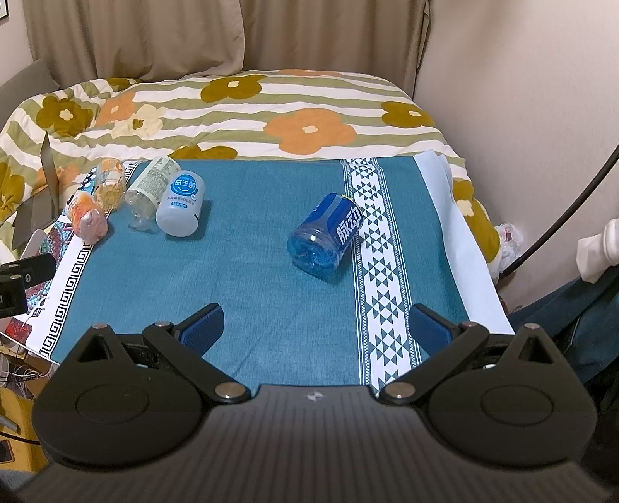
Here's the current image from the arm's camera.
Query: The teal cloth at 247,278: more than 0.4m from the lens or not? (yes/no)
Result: No.
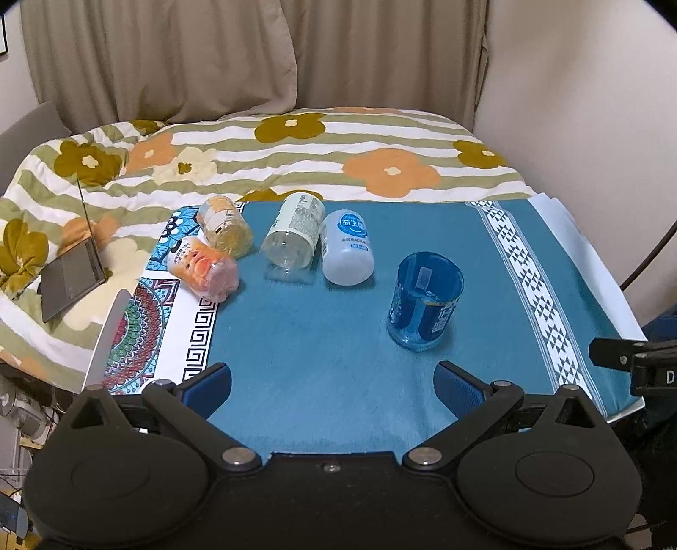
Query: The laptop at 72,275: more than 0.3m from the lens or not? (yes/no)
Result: Yes.
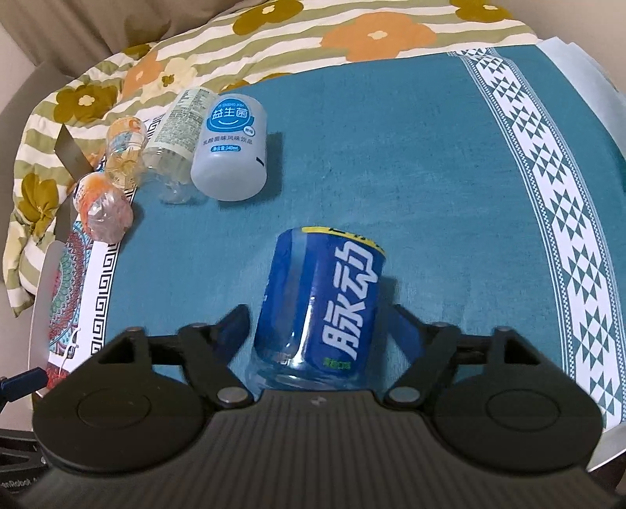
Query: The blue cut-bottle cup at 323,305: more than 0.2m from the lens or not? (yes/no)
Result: No.
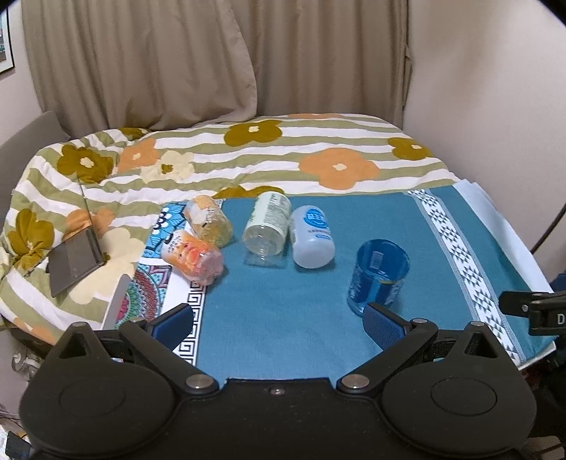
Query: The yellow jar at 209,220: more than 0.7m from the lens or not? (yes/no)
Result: No.
